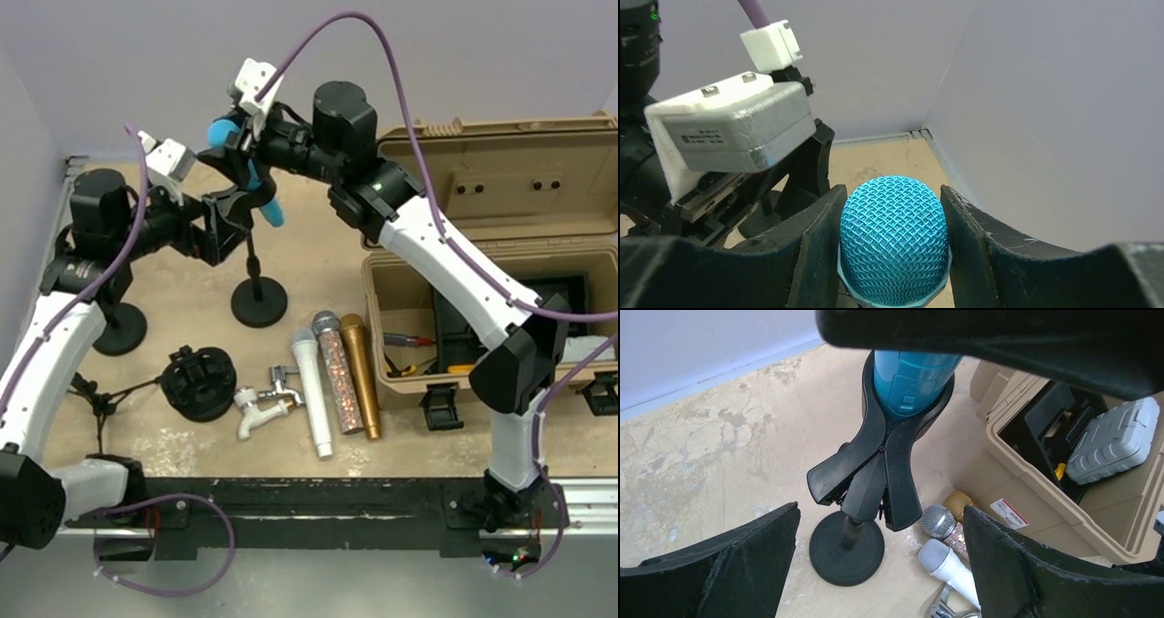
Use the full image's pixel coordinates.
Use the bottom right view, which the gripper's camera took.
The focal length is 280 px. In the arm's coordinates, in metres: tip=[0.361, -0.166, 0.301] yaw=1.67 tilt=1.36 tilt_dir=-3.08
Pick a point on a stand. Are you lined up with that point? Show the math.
Stand: pixel (846, 551)
Where the gripper would land if lowered straight down: (881, 511)
Offset right in the image ≈ -0.011 m
Offset up in the image ≈ 0.038 m (measured parallel to the ground, though from here the point appears below the landing spot)
Image right, in the arm's axes = (cos(yaw), sin(yaw)) = (cos(1.67), sin(1.67)) = (-0.099, 0.995)
Image up, in the arm's axes = (-sin(yaw), cos(yaw)) = (-0.995, -0.099)
Move = offset right × image right + offset up × image up = -0.011 × (-0.099, 0.995) + 0.038 × (-0.995, -0.099) = (-0.037, -0.015) m
Target = tip + move = (0.361, -0.166) + (-0.037, -0.015) = (0.324, -0.181) m
Distance to move = √((-0.037)² + (-0.015)²) = 0.040 m
Lined up (within 0.02 m)? 0.040 ≥ 0.02, so no
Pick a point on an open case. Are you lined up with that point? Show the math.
Open case: pixel (1107, 522)
Where the gripper would land if lowered straight down: (881, 511)
Offset right in the image ≈ 0.352 m
Offset up in the image ≈ 0.071 m (measured parallel to the ground, though from here the point appears below the landing spot)
Image right, in the arm's axes = (cos(yaw), sin(yaw)) = (cos(1.67), sin(1.67)) = (-0.099, 0.995)
Image up, in the arm's axes = (-sin(yaw), cos(yaw)) = (-0.995, -0.099)
Move = offset right × image right + offset up × image up = 0.352 × (-0.099, 0.995) + 0.071 × (-0.995, -0.099) = (-0.105, 0.343) m
Target = tip + move = (0.361, -0.166) + (-0.105, 0.343) = (0.256, 0.177) m
Distance to move = √((-0.105)² + 0.343²) = 0.359 m
Lined up (within 0.02 m)? 0.359 ≥ 0.02, so no
